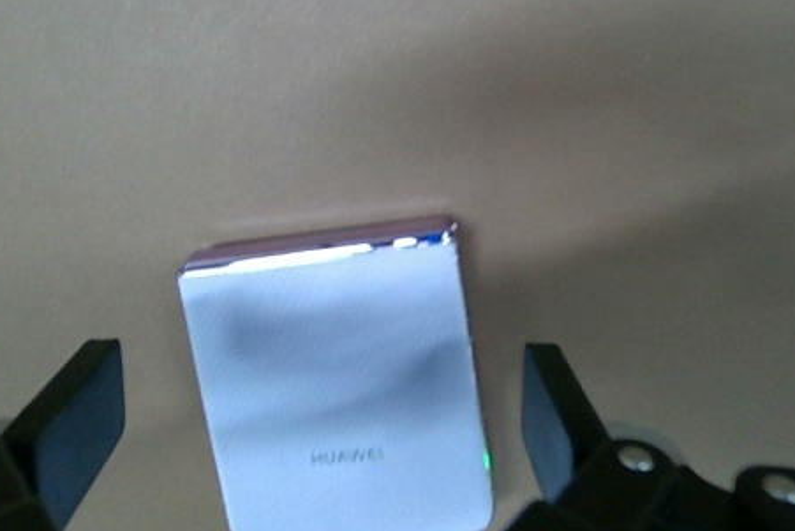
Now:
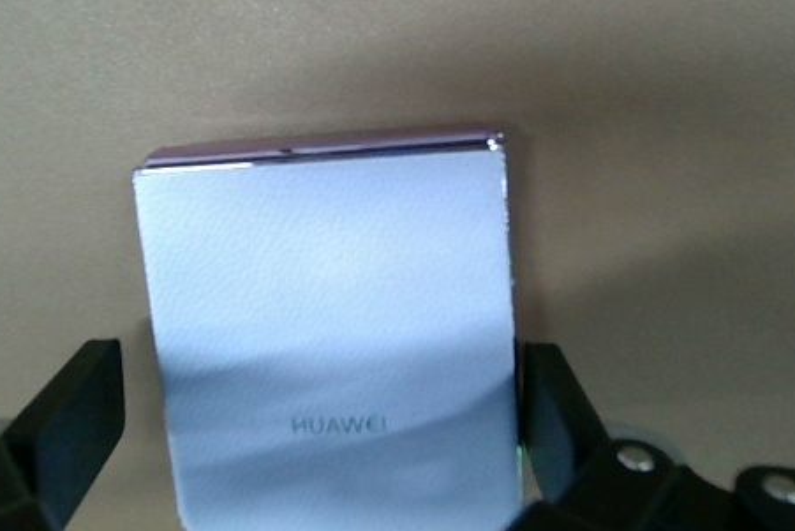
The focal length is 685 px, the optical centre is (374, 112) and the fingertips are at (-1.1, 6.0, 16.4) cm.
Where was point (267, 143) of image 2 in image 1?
[277, 243]
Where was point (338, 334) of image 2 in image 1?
[341, 388]
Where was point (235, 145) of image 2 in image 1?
[253, 246]
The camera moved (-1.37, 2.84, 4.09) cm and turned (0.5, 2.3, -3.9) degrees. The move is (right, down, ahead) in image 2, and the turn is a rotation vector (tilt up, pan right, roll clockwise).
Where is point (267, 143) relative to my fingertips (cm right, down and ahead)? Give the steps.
Match in image 1: (277, 243)
Lens distortion: small
Corrected for the turn = (277, 243) rotated by (-0.5, -2.3, 3.9) degrees = (240, 242)
Disparity in y = 242 - 143 = 99 px
Pixels from centre = 242 - 112 = 130 px
Depth = (focal length · move down - pixels from centre · move ahead) / disparity = (685 · 2.84 - 130 · 4.09) / 99 = (1945.4 - 531.7) / 99 = 1413.7 / 99 = 14.3 cm
Right of the camera = (x - centre x) · depth / focal length = (267 - 374) · 14.3 / 685 = -2.2 cm
Down from the camera = (y - centre y) · depth / focal length = (143 - 112) · 14.3 / 685 = 0.6 cm
Offset = (right, down, depth) - fingertips = (-2.2, 0.6, 14.3) - (-1.1, 6.0, 16.4) = (-1.1, -5.4, -2.1) cm
If I closed now, would that point be between the fingertips? no
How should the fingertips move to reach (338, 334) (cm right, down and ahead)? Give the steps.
Match in image 1: (341, 388)
Lens distortion: small
Corrected for the turn = (341, 388) rotated by (-0.5, -2.3, 3.9) degrees = (294, 392)
Disparity in y = 392 - 334 = 58 px
Pixels from centre = 392 - 112 = 280 px
Depth = (focal length · move down - pixels from centre · move ahead) / disparity = (685 · 2.84 - 280 · 4.09) / 58 = (1945.4 - 1145.2) / 58 = 800.2 / 58 = 13.8 cm
Right of the camera = (x - centre x) · depth / focal length = (338 - 374) · 13.8 / 685 = -0.7 cm
Down from the camera = (y - centre y) · depth / focal length = (334 - 112) · 13.8 / 685 = 4.5 cm
Offset = (right, down, depth) - fingertips = (-0.7, 4.5, 13.8) - (-1.1, 6.0, 16.4) = (0.4, -1.5, -2.6) cm
If I closed now, would that point be between the fingertips? maybe
